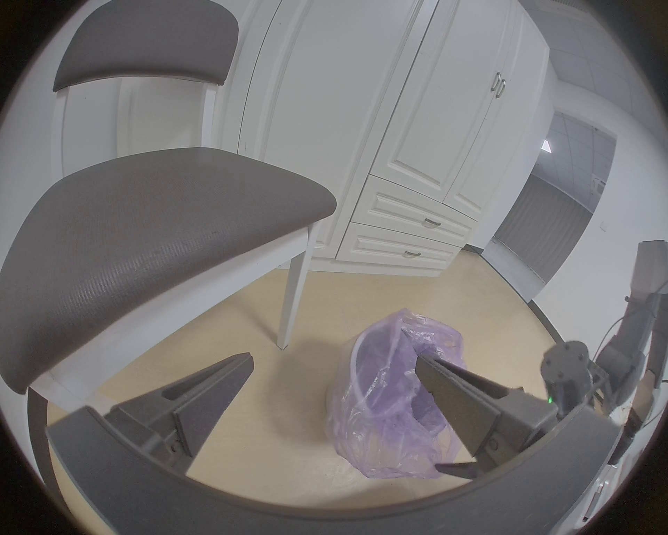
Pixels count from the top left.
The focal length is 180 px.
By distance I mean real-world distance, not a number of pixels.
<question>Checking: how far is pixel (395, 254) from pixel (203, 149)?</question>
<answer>811 mm</answer>
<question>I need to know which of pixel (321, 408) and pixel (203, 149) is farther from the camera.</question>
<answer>Pixel (321, 408)</answer>
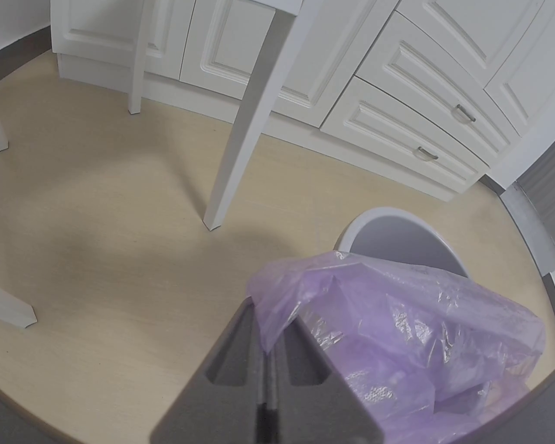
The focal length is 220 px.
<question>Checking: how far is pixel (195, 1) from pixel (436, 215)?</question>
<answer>1048 mm</answer>
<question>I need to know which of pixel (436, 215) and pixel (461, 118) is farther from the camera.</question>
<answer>Pixel (436, 215)</answer>
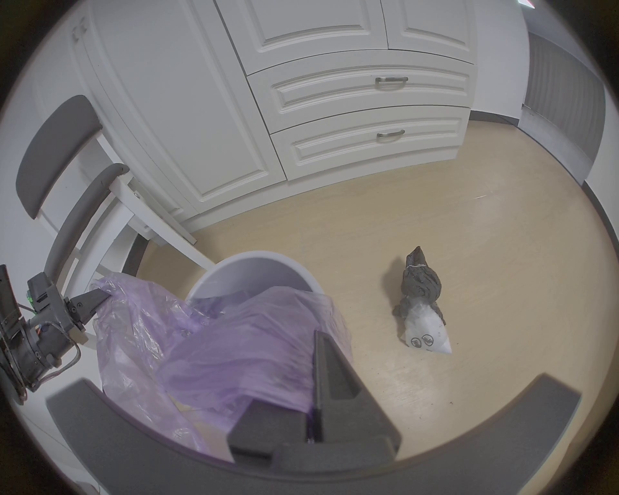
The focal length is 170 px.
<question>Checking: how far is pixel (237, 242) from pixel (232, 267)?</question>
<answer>399 mm</answer>
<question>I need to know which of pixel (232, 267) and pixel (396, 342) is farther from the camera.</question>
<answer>Pixel (396, 342)</answer>
